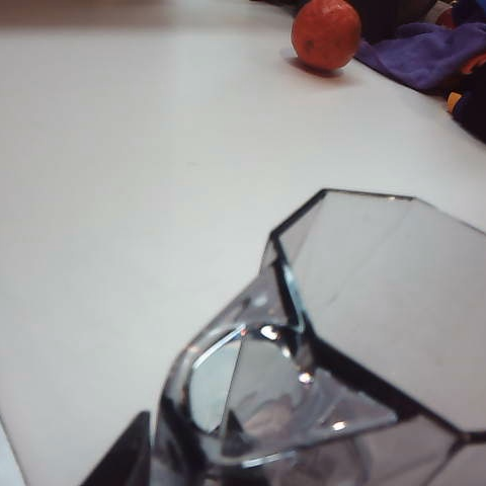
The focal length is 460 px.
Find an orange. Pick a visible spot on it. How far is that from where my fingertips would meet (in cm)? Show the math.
Where the fingertips would meet: at (188, 428), depth: about 9.5 cm
Orange: at (327, 25), depth: about 49.6 cm
Ahead = object depth - fingertip depth = 49.6 - 9.5 = 40.1 cm
Right of the fingertips: about 11.0 cm
Down from the fingertips: about -27.3 cm
Distance = sqrt(ahead^2 + right^2 + down^2) = sqrt(40.1^2 + 11.0^2 + (-27.3)^2) = 49.7 cm
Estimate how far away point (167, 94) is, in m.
0.396
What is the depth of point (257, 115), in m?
0.408
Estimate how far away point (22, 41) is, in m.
0.406
